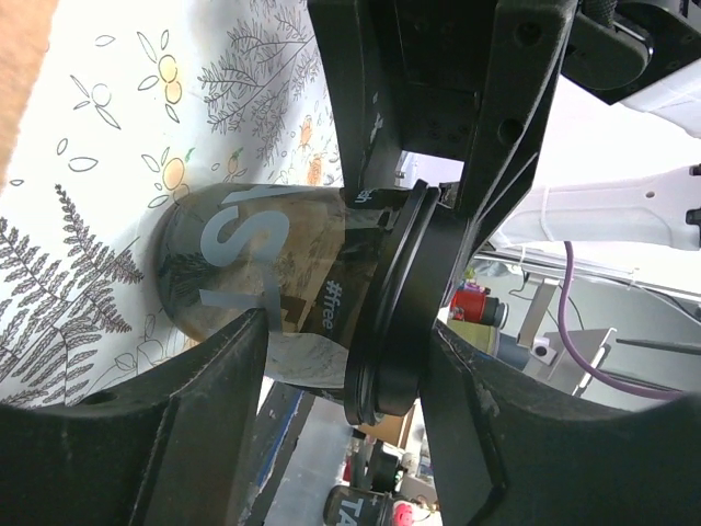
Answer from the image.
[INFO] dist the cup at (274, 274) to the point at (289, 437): 0.295 metres.
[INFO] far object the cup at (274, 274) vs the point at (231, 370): The cup at (274, 274).
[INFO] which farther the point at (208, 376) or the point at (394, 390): The point at (394, 390).
